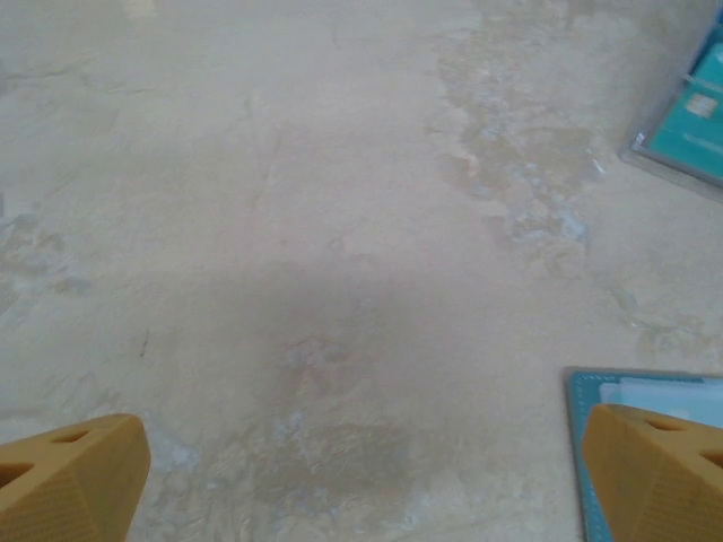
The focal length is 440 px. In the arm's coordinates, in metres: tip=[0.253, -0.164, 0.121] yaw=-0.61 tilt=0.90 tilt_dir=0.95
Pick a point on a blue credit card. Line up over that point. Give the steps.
Blue credit card: at (681, 395)
Where the gripper would land: (357, 454)
Error right in the picture: about 0.142 m
Error up in the picture: about 0.024 m
Picture right, in the arm's axes = (cos(yaw), sin(yaw)) = (cos(-0.61), sin(-0.61)) = (0.820, -0.573)
Picture up, in the arm's axes = (-sin(yaw), cos(yaw)) = (0.573, 0.820)
Move = error right * picture right + error up * picture up = 0.142 * (0.820, -0.573) + 0.024 * (0.573, 0.820) = (0.130, -0.062) m
Goal = tip + move = (0.253, -0.164) + (0.130, -0.062) = (0.383, -0.226) m
Distance to move = sqrt(0.130^2 + (-0.062)^2) = 0.144 m
Lined up already (within 0.02 m)? 0.144 >= 0.02, so no
